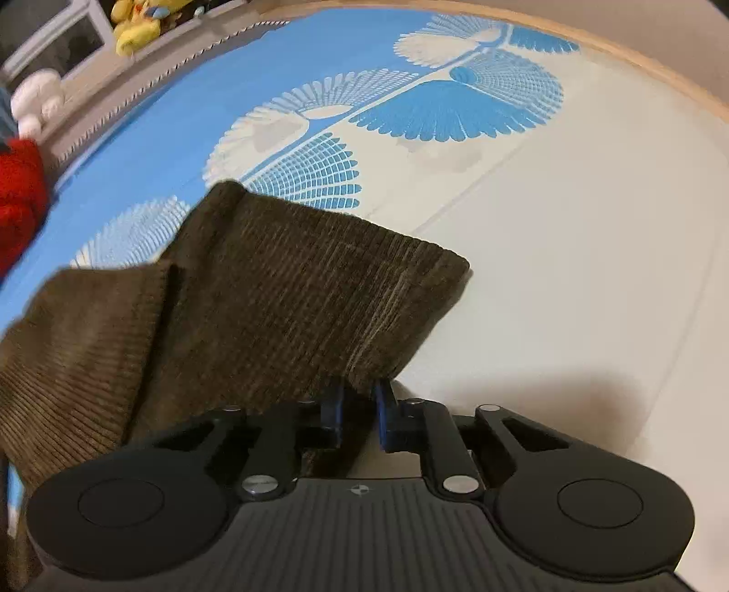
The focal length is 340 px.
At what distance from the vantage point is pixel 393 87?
29.5cm

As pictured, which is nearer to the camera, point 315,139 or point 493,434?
point 493,434

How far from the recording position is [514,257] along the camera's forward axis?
16.7 centimetres

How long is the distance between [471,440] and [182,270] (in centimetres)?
20.0

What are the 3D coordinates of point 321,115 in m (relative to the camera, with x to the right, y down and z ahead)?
(-0.039, -0.187, 0.296)

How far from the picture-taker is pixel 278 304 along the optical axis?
0.540 ft

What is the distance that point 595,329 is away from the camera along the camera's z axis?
0.449 ft

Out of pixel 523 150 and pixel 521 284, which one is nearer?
pixel 521 284

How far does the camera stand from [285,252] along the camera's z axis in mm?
186

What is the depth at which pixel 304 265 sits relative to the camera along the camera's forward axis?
17.6 centimetres

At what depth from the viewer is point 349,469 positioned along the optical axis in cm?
12.4

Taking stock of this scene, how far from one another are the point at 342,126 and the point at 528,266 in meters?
0.206

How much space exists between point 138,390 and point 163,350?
0.104 ft

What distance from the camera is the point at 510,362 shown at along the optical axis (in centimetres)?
14.2

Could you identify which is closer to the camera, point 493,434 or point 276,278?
point 493,434

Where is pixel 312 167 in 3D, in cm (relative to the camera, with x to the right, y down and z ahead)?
(-3.9, -10.9, 25.1)

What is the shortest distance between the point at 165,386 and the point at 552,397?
0.199 meters
